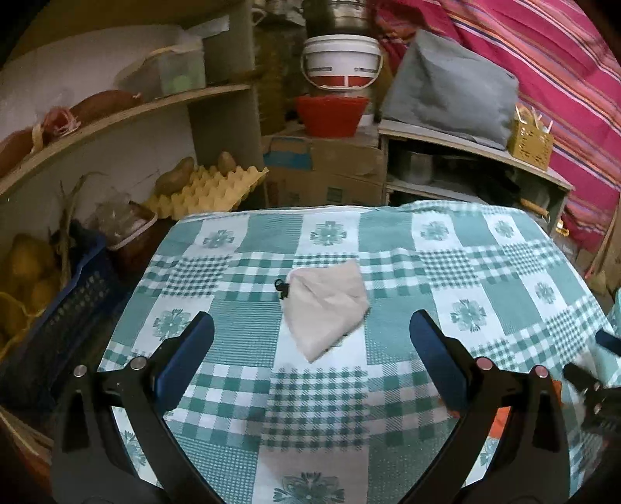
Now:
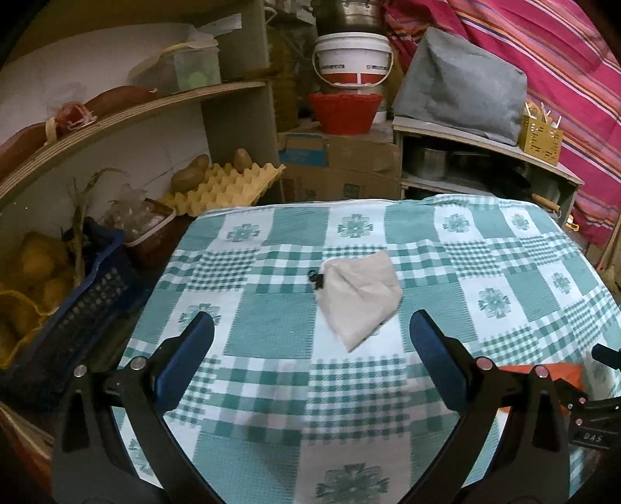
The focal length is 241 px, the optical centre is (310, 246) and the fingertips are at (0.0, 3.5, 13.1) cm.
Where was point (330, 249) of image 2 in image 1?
[301, 257]
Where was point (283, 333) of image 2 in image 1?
[248, 341]
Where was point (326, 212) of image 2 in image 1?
[300, 219]
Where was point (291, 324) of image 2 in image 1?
[256, 332]
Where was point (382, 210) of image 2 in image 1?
[357, 217]
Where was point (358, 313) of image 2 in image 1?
[320, 323]
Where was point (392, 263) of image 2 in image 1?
[360, 273]
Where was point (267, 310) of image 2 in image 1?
[233, 317]
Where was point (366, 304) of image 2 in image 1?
[329, 315]
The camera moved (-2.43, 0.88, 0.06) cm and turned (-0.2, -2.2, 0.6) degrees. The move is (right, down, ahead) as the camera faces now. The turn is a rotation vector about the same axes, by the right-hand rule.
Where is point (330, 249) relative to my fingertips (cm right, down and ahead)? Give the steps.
In image 1: (301, 257)
Lens distortion: small
With the camera's turn undone = (301, 257) rotated by (0.2, 2.2, -0.6) degrees = (310, 256)
Parallax in x = 310 - 330 = -20 px
Pixels from centre = 310 - 310 = 0 px
Depth = (focal length · move right - pixels from centre · move ahead) / parallax = (241 · (-2.43) - 0 · 0.06) / (-20) = (-585.63 - 0) / (-20) = -585.63 / (-20) = 29.3 cm
Right of the camera = (x - centre x) · depth / focal length = (330 - 310) · 29.3 / 241 = 2.4 cm
Down from the camera = (y - centre y) · depth / focal length = (249 - 246) · 29.3 / 241 = 0.4 cm
From the fingertips = (right, down, depth) - fingertips = (2.4, 0.4, 29.3) - (0.0, 3.5, 13.1) = (2.4, -3.1, 16.2) cm
Would the fingertips close on that exact spot? no
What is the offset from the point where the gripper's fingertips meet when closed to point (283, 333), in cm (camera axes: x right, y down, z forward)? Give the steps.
In image 1: (248, 341)
Lens distortion: too large to triangulate
Estimated depth ≈ 20.5 cm
Right of the camera ≈ -2.4 cm
Down from the camera ≈ 7.8 cm
From the fingertips = (right, down, depth) - fingertips = (-2.4, 7.8, 20.5) - (0.0, 3.5, 13.1) = (-2.4, 4.3, 7.4) cm
Would the fingertips close on that exact spot? no
